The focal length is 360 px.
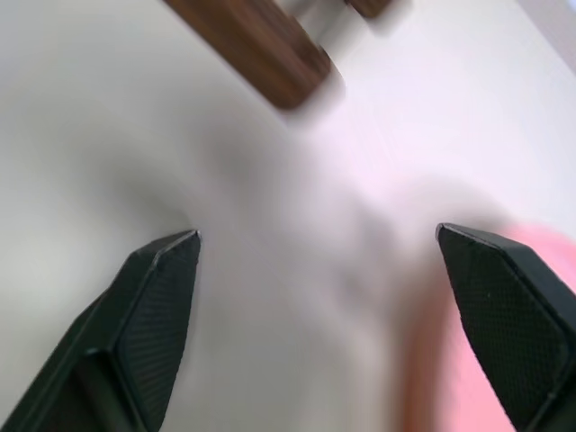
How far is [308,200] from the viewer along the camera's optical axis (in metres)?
0.13

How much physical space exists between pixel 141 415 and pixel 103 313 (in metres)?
0.02

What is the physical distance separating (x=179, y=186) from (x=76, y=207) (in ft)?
0.09

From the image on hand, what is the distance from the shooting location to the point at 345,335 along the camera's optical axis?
12.0cm

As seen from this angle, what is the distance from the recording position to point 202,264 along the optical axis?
0.10 m

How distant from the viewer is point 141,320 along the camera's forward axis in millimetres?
63

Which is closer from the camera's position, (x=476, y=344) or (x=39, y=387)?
(x=39, y=387)

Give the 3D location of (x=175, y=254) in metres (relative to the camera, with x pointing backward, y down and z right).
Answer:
(-0.079, 0.009, -0.024)

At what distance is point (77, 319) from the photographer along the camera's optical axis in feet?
0.20

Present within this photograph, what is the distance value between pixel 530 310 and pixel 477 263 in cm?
1.9

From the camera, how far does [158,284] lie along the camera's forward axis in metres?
0.07

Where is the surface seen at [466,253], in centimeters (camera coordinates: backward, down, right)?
(-8.7, 0.9, 4.5)

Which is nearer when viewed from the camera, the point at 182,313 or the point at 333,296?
the point at 182,313

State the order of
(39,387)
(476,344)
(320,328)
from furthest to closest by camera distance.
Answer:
(320,328) > (476,344) > (39,387)

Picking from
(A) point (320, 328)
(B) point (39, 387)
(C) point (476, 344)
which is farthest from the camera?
(A) point (320, 328)

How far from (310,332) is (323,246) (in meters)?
0.03

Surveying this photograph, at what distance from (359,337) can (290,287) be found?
31 mm

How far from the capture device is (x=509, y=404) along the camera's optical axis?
0.07m

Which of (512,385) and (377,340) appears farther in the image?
(377,340)

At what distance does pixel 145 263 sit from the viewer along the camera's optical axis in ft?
0.23

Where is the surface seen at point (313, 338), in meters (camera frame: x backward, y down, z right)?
(-0.114, 0.040, 0.010)

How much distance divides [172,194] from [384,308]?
0.281 feet

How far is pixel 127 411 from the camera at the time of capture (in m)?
0.06
